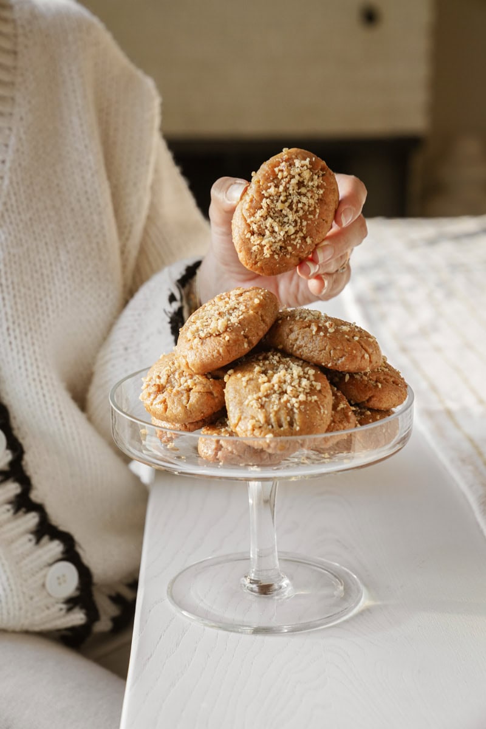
[request] Of the cookie seen at x=284, y=211 and the cake stand base seen at x=268, y=612, name the bigger one.
[reply] The cake stand base
[request] Please determine how far apart the cake stand base seen at x=268, y=612 and the stack of cookies seen at x=267, y=376 are. In millimeters, please.
[reply] 145 millimeters
[request] Does the cookie seen at x=284, y=211 surpass 31 millimeters in width? Reply YES or NO.
[reply] YES
[request] Can you estimate how long the stack of cookies seen at x=267, y=376 is in millimeters?
[reply] 149 millimeters
